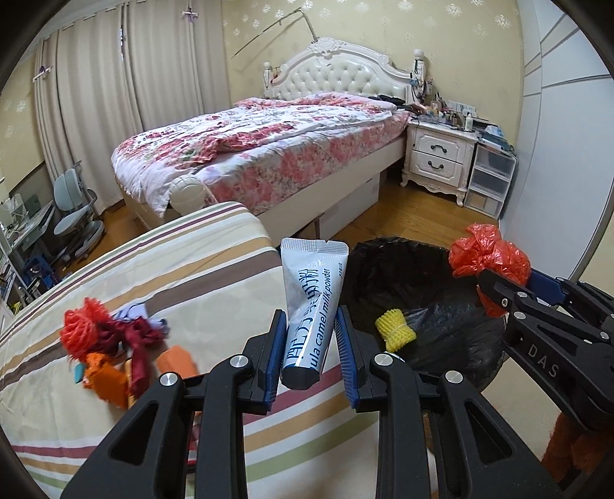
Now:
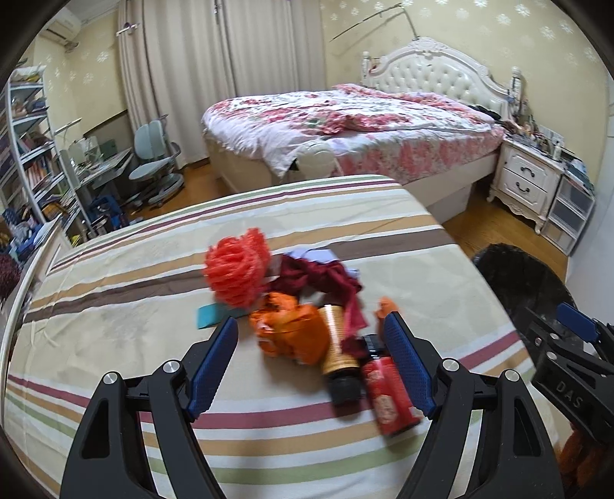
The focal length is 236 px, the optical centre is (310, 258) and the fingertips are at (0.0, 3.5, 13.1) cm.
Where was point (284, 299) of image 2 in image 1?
[92, 358]
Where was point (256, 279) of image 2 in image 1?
[89, 341]
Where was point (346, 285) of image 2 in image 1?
[131, 341]
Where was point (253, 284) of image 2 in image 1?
[86, 346]
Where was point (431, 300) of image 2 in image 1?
[234, 340]
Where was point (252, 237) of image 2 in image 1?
[86, 306]
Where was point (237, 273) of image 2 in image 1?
[73, 340]
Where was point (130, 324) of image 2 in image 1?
[44, 385]
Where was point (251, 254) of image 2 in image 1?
[84, 321]
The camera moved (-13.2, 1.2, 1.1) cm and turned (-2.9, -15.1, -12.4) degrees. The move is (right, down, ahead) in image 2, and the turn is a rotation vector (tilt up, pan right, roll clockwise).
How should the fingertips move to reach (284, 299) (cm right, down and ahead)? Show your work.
In image 1: (92, 358)
Lens distortion: too large to triangulate
Estimated depth: about 14.5 cm
Right of the camera = (x - centre x) * depth / focal length = (284 - 310) * 14.5 / 236 = -1.6 cm
Down from the camera = (y - centre y) * depth / focal length = (299 - 258) * 14.5 / 236 = 2.5 cm
Offset = (right, down, depth) - fingertips = (-1.6, 2.5, 14.5) - (0.0, 3.5, 13.1) = (-1.6, -1.0, 1.4) cm
Is that point where the fingertips would close? no
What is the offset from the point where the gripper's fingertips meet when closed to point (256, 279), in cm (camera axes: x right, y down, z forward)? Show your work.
In image 1: (89, 341)
Lens distortion: too large to triangulate
Estimated depth: about 17.5 cm
Right of the camera = (x - centre x) * depth / focal length = (256 - 310) * 17.5 / 236 = -4.0 cm
Down from the camera = (y - centre y) * depth / focal length = (279 - 258) * 17.5 / 236 = 1.6 cm
Offset = (right, down, depth) - fingertips = (-4.0, 1.6, 17.5) - (0.0, 3.5, 13.1) = (-4.0, -1.9, 4.4) cm
Is that point where the fingertips would close? no
